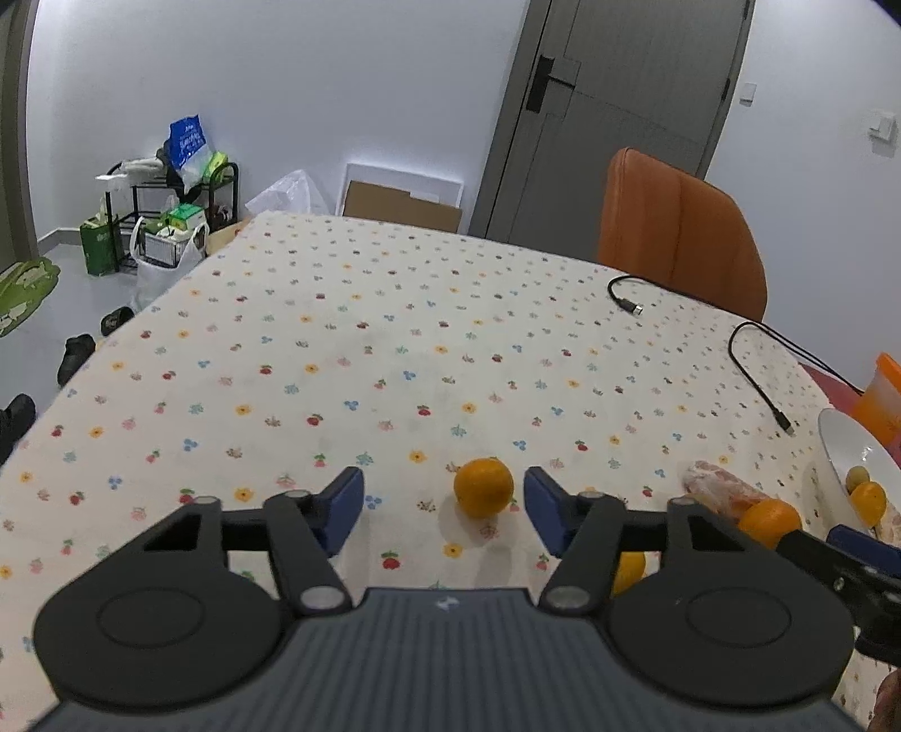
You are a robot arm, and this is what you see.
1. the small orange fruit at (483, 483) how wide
about 2.5 centimeters
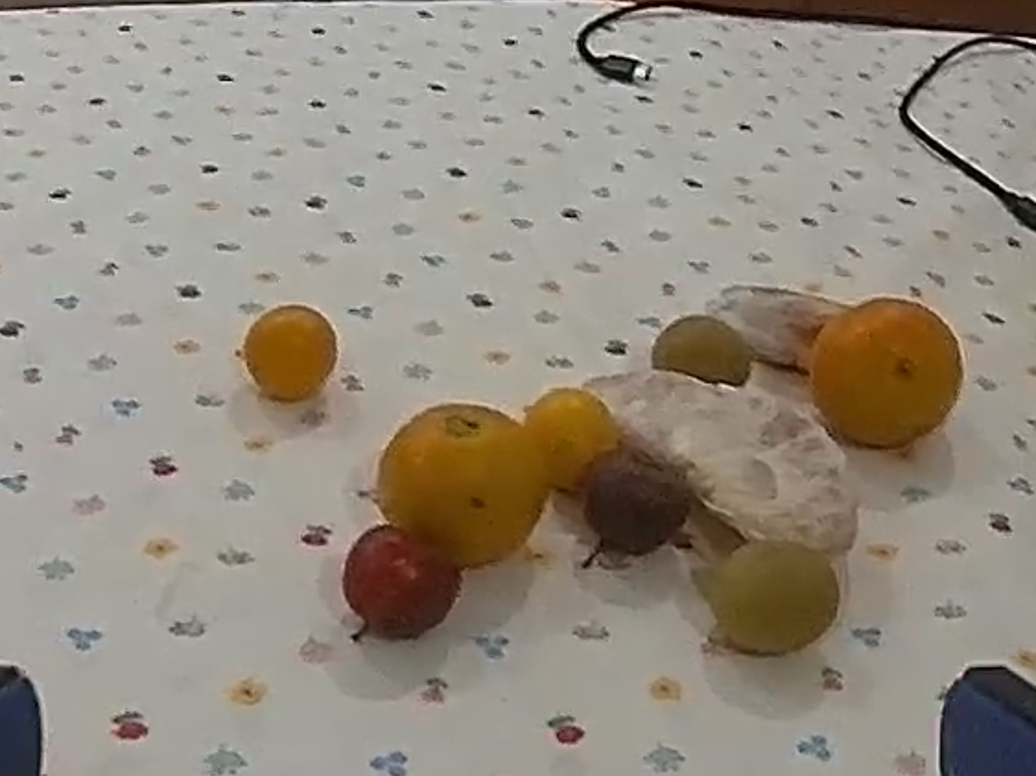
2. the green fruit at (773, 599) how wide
about 3.0 centimeters
